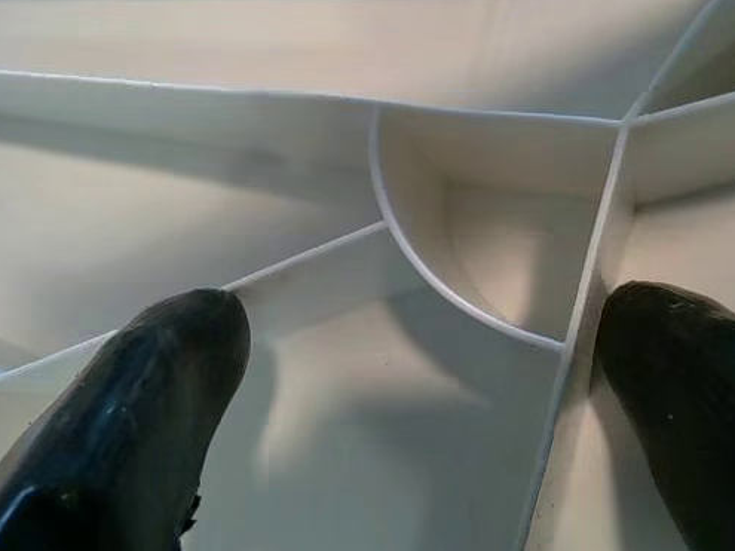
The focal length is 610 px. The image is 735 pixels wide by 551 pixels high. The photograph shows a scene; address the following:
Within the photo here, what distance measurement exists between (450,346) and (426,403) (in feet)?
0.038

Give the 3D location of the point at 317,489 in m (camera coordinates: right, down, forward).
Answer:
(-0.010, 0.042, 0.120)

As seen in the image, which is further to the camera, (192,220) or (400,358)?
(192,220)

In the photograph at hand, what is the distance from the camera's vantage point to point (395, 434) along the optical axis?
116mm

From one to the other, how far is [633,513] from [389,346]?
1.97 inches

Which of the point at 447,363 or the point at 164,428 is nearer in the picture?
the point at 164,428

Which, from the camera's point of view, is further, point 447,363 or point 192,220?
point 192,220

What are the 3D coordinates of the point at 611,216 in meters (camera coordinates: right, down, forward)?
(0.040, -0.010, 0.100)

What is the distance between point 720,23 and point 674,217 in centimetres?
3.2

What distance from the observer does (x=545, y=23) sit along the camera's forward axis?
0.429 feet

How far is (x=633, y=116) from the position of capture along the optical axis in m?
0.093

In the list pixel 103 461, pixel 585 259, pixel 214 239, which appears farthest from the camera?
pixel 214 239

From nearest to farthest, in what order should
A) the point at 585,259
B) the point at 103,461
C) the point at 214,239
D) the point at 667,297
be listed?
1. the point at 103,461
2. the point at 667,297
3. the point at 585,259
4. the point at 214,239

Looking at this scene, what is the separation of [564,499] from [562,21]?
0.096m

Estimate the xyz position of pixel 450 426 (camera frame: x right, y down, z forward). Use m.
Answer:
(0.015, 0.027, 0.111)

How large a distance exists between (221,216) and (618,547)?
0.356 feet

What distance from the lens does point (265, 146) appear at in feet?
0.470

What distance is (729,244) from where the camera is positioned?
0.101m

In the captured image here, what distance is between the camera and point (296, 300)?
5.10 inches

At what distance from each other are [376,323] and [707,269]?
60 mm

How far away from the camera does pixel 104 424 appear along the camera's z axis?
0.063 meters

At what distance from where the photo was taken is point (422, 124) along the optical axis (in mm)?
109

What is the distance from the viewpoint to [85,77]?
0.159 m
